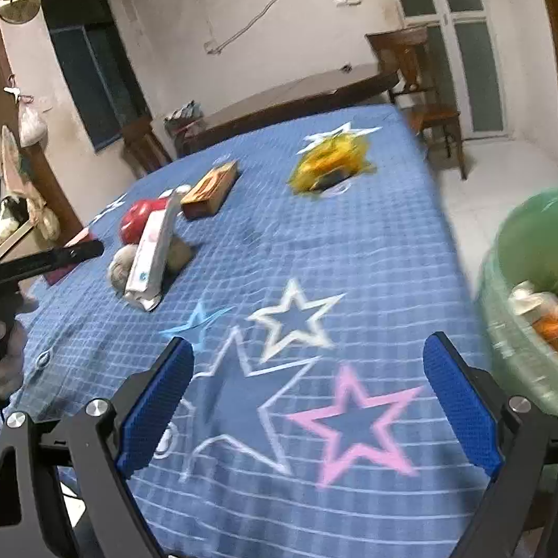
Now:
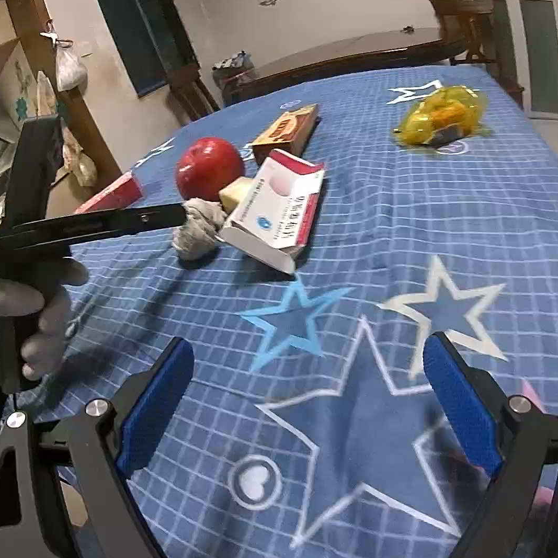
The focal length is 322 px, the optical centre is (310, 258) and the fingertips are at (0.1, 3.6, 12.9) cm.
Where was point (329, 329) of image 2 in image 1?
[210, 335]
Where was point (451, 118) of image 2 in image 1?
[334, 163]
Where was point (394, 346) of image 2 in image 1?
[251, 343]
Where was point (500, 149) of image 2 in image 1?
[376, 183]
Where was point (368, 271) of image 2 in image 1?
[246, 295]
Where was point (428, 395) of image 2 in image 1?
[270, 374]
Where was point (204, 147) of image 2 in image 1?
[140, 208]
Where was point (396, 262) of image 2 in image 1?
[263, 286]
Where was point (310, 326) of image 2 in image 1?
[201, 335]
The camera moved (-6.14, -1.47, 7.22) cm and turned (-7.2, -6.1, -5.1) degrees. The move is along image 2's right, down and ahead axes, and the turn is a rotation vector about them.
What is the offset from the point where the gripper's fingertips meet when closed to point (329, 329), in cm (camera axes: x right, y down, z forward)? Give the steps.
In image 1: (210, 335)
Lens distortion: too large to triangulate
Depth ~ 17.0 cm
Right of the camera = (x - centre x) * depth / focal length = (329 - 310) * 17.0 / 322 = 1.0 cm
Down from the camera = (y - centre y) * depth / focal length = (329 - 258) * 17.0 / 322 = 3.7 cm
Offset = (right, down, depth) - fingertips = (1.0, 3.7, 17.0) - (0.1, 3.6, 12.9) = (0.9, 0.1, 4.1) cm
Between the fingers? no
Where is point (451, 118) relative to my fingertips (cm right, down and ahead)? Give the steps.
In image 1: (334, 163)
Lens distortion: too large to triangulate
Depth ~ 27.4 cm
Right of the camera ~ 14.0 cm
Down from the camera ~ -13.8 cm
Offset = (right, down, depth) - fingertips = (14.0, -13.8, 27.4) - (0.1, 3.6, 12.9) = (13.9, -17.4, 14.5) cm
Between the fingers? no
